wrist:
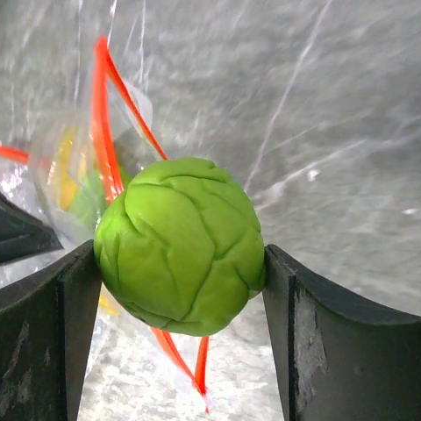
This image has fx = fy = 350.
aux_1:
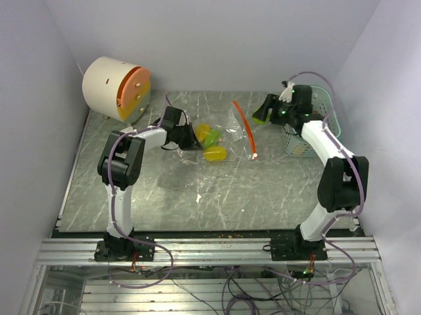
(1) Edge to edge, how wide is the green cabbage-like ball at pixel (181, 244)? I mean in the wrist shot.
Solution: 6.4 centimeters.
